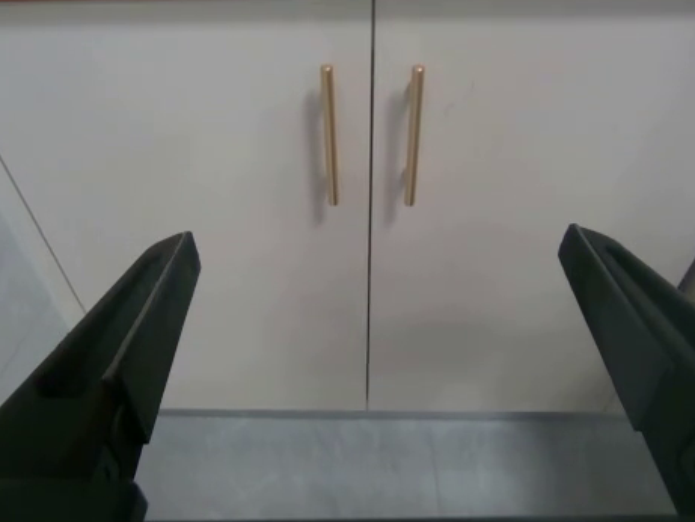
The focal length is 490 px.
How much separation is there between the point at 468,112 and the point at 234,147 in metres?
0.227

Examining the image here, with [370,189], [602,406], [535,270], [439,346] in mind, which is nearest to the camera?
[370,189]

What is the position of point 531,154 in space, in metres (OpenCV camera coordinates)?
(0.185, -0.107, 0.488)

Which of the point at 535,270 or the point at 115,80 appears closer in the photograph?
the point at 115,80

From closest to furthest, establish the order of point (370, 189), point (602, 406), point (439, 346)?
point (370, 189) < point (439, 346) < point (602, 406)

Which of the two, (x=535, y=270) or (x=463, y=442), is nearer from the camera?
(x=535, y=270)

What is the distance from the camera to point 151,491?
83.0 centimetres

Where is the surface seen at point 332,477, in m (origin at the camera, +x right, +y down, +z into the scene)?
(-0.026, 0.378, 0.845)

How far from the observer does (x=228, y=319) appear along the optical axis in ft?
2.143

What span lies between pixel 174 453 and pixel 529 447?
2.118ft

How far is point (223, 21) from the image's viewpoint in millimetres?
397

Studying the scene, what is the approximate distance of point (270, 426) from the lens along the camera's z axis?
0.905m

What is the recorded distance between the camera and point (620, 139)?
0.477 meters

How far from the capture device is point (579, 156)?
0.490 m

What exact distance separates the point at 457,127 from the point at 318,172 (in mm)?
144

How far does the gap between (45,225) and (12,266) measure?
0.221ft

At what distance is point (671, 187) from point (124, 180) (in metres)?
0.582

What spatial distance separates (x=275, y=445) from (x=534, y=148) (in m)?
0.678

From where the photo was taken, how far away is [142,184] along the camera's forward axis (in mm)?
507

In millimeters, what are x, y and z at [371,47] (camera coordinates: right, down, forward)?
(21, -182, 413)

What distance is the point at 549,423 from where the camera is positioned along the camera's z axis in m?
0.900

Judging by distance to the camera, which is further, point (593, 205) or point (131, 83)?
point (593, 205)

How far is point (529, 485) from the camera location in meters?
0.827
